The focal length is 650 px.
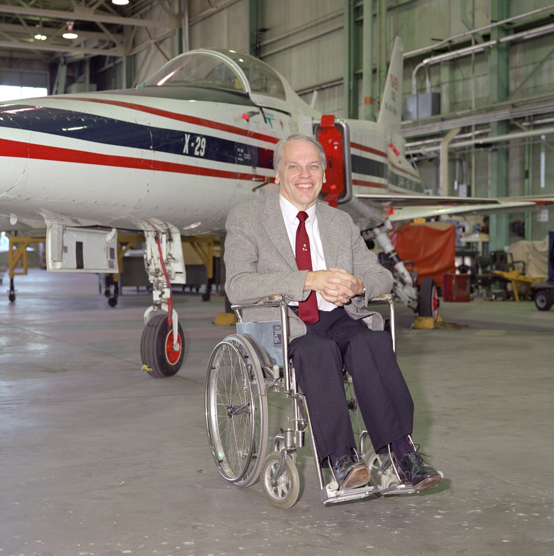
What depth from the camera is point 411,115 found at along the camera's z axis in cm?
1773

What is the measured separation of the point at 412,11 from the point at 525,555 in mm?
17523

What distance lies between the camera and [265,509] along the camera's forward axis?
97.6 inches

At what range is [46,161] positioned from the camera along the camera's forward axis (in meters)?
3.83

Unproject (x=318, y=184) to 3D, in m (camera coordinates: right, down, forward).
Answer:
(0.18, -0.40, 2.82)

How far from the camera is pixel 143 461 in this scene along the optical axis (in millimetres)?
3039

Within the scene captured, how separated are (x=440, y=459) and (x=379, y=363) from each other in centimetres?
89

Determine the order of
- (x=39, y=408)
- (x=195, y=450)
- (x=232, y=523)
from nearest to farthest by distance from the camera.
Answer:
(x=232, y=523) → (x=195, y=450) → (x=39, y=408)

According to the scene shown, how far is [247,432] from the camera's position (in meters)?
3.25

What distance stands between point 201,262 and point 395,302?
14.5 feet

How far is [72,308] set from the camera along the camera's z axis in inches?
481

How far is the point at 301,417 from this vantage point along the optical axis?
98.7 inches

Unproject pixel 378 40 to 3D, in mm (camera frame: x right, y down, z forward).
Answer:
(2159, -5061, 13938)

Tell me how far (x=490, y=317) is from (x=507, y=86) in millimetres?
7800

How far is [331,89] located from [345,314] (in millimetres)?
17973

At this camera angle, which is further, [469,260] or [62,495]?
[469,260]

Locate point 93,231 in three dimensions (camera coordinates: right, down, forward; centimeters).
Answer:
(-142, -36, 506)

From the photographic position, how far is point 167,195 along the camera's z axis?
4680 mm

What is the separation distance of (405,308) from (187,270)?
4948 millimetres

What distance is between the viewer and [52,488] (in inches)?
105

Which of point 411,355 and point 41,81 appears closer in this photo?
point 411,355

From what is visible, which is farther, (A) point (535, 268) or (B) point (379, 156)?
(A) point (535, 268)

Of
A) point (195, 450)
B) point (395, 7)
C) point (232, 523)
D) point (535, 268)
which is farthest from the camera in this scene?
point (395, 7)
